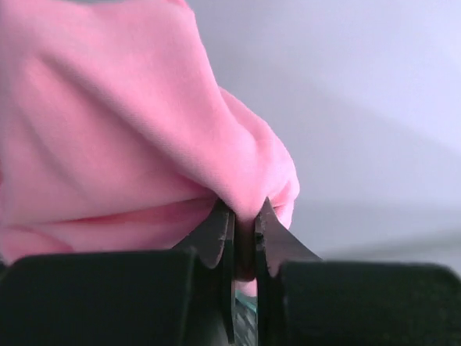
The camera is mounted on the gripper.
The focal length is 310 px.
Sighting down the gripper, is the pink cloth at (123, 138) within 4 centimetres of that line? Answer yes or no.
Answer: No
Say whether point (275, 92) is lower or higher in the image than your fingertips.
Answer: Higher
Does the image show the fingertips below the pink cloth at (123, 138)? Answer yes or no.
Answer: Yes
